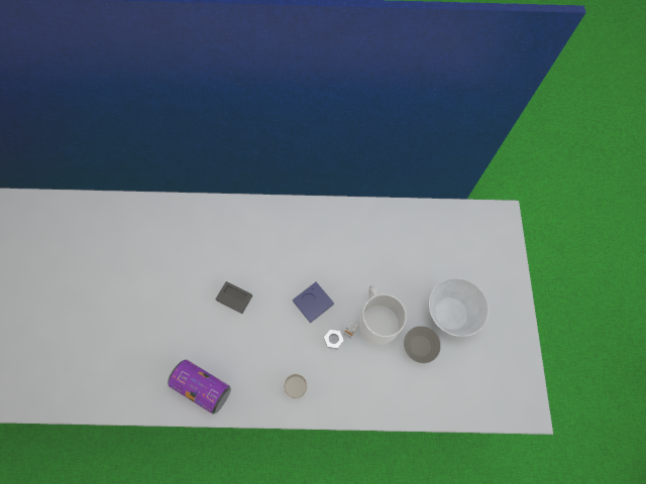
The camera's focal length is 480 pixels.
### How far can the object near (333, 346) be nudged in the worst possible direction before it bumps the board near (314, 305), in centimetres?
4

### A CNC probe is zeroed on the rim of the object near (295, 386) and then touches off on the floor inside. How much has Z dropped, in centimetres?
2

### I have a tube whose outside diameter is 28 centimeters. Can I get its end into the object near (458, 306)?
No

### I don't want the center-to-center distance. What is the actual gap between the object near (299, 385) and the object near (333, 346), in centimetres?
9

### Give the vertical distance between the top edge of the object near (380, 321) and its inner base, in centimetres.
9

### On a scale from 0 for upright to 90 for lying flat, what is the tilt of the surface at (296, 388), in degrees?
90

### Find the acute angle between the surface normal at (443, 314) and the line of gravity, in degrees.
0

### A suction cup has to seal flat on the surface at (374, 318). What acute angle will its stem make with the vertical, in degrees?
0

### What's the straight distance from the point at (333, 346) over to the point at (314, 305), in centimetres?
11

